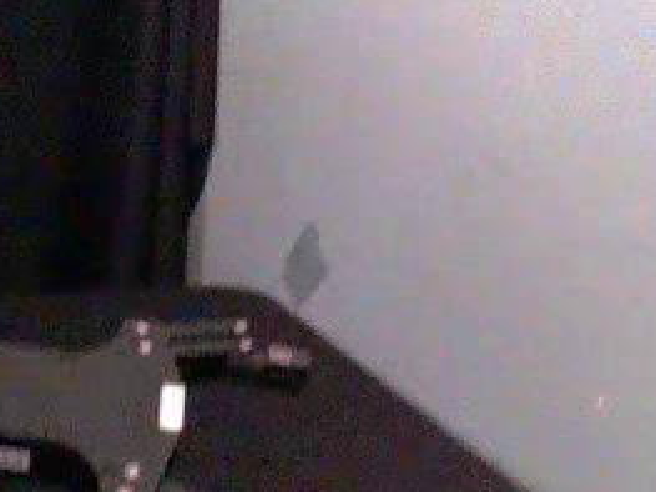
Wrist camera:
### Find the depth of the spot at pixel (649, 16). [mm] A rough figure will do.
513

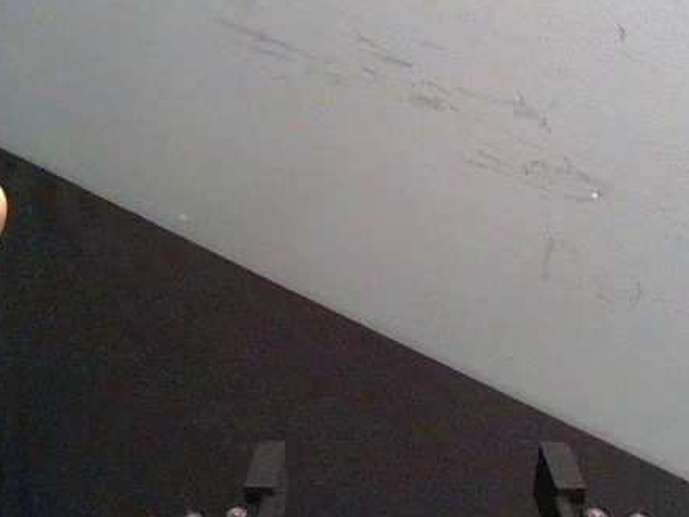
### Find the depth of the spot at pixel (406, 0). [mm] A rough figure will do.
373

